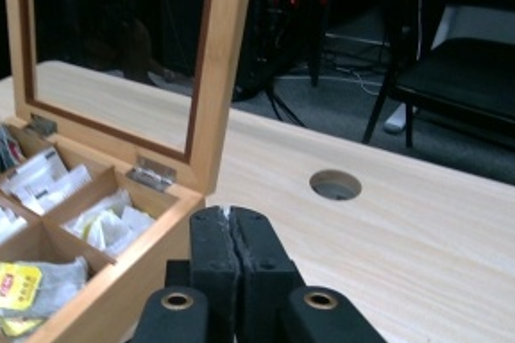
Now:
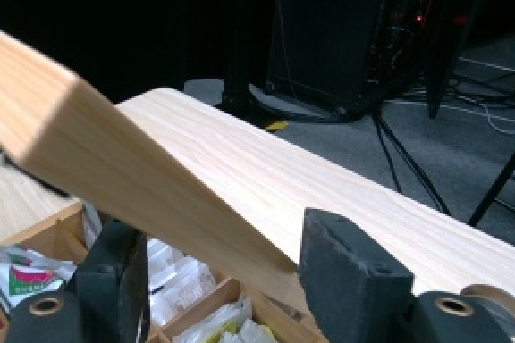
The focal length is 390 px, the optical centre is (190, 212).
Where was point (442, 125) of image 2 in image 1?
[325, 94]
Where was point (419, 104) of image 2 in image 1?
[304, 78]
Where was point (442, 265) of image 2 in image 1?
[297, 161]
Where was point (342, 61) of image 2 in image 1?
hidden
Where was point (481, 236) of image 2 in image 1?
[327, 138]
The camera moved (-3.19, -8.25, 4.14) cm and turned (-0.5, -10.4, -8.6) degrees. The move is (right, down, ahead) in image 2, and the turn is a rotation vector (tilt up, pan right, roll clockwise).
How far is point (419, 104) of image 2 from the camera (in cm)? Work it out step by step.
Same point in image 1: (304, 78)
Lens distortion: small
Without the rotation = (304, 78) rotated by (0.5, 10.4, 8.6) degrees = (408, 89)
Parallax in y = 89 - 104 = -15 px
Pixels from centre = 89 - 212 = -123 px
Depth = (focal length * move down - pixels from centre * move ahead) / parallax = (390 * (-8.25) - (-123) * 4.14) / (-15) = (-3217.5 - (-509.22)) / (-15) = -2708.28 / (-15) = 180.6 cm
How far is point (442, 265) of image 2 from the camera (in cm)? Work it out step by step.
Same point in image 1: (297, 161)
Lens distortion: small
Without the rotation = (297, 161) rotated by (0.5, 10.4, 8.6) degrees = (385, 177)
Parallax in y = 177 - 265 = -88 px
Pixels from centre = 177 - 212 = -35 px
Depth = (focal length * move down - pixels from centre * move ahead) / parallax = (390 * (-8.25) - (-35) * 4.14) / (-88) = (-3217.5 - (-144.9)) / (-88) = -3072.6 / (-88) = 34.9 cm
